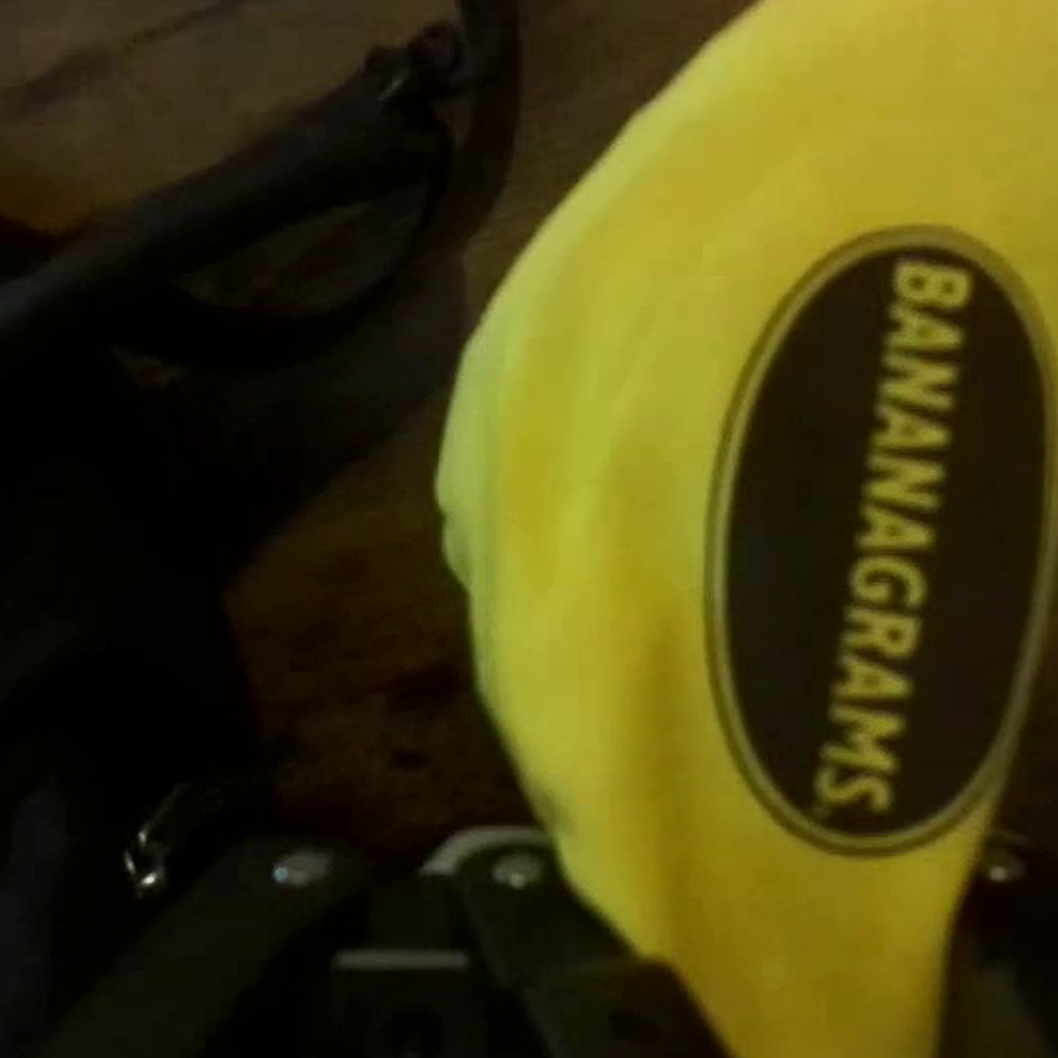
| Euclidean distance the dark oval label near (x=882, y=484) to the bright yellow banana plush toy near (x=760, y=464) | 0.01 m. |
